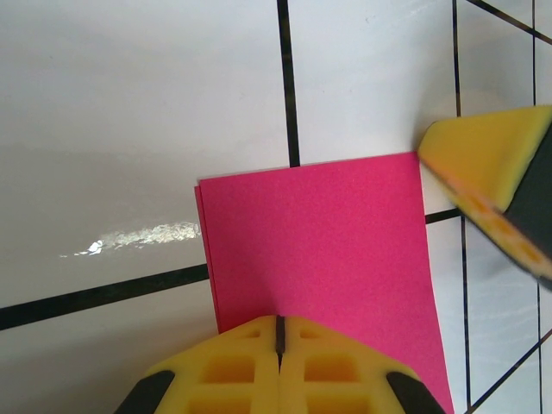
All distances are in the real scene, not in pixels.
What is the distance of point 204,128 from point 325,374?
0.205 feet

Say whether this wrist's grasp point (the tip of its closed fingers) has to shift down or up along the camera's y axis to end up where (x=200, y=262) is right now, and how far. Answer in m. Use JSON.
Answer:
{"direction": "up", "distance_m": 0.021}

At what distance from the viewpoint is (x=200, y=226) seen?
83 mm

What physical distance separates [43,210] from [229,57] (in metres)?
0.06

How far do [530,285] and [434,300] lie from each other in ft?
0.38

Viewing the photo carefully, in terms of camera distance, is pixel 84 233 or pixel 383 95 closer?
pixel 84 233

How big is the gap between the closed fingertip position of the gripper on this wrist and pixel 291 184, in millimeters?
42

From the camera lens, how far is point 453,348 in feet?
0.52

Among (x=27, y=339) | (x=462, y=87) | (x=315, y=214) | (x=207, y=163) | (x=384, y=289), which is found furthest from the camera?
(x=462, y=87)

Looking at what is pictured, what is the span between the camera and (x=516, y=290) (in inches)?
7.88

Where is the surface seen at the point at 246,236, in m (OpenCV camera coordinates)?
(-0.007, 0.007, 0.090)

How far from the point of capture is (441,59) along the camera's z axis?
14.6 cm

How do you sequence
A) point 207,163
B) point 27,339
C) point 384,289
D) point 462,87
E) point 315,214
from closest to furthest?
point 27,339
point 207,163
point 315,214
point 384,289
point 462,87

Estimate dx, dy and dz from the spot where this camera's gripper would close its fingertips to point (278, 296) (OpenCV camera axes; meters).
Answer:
(0.000, -0.009, 0.003)

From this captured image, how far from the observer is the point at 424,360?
0.468 ft

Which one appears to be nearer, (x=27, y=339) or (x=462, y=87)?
(x=27, y=339)

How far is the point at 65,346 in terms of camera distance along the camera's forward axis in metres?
0.07

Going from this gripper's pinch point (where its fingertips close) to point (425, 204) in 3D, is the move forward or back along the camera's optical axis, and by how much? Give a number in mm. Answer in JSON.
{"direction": "forward", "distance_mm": 47}

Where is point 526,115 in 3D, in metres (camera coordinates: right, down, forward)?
(0.078, -0.029, 0.104)

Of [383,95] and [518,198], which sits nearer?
[518,198]

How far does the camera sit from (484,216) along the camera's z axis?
122mm

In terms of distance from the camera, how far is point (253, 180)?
9.1cm

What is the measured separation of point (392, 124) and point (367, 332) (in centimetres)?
7.6

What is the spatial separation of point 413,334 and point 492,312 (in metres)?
0.08

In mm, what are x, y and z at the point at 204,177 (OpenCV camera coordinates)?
(-17, -8, 83)

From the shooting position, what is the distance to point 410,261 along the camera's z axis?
5.31 inches

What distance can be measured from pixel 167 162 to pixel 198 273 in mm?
27
